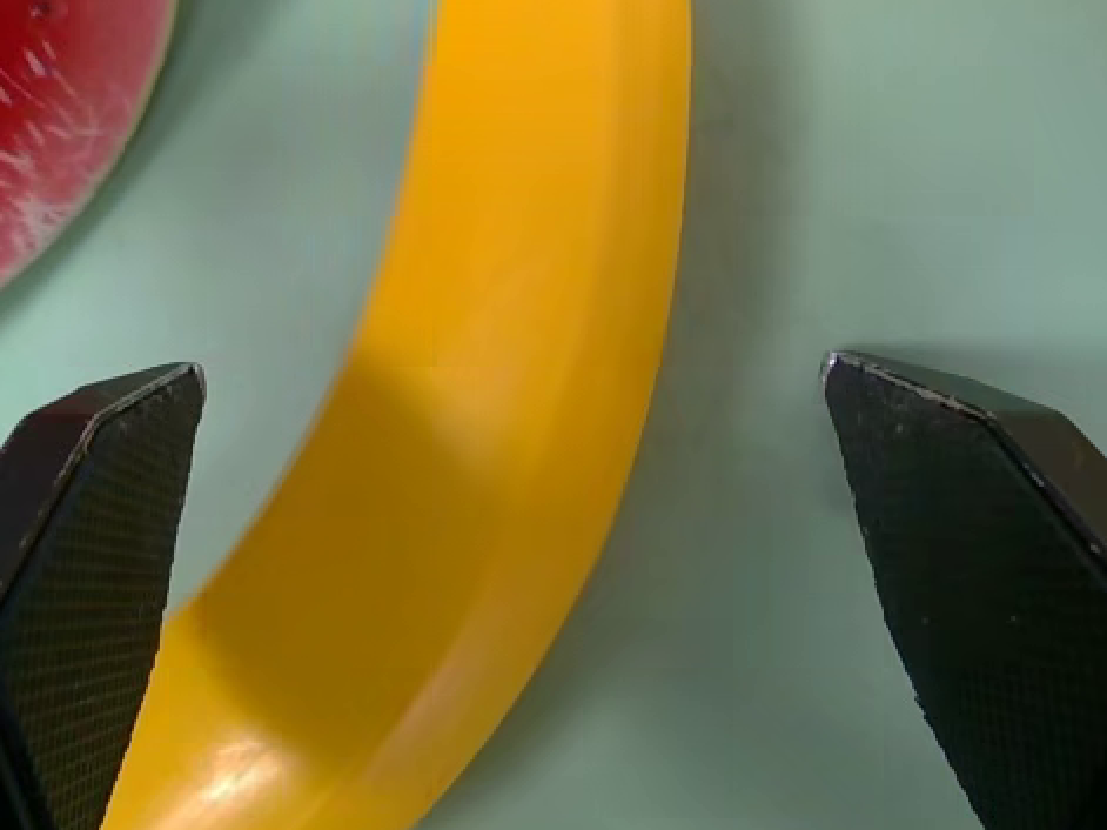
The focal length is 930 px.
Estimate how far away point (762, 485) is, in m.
0.106
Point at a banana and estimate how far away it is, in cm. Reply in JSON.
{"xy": [351, 727], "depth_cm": 9.4}
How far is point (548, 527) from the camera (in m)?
0.094
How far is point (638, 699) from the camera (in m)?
0.105
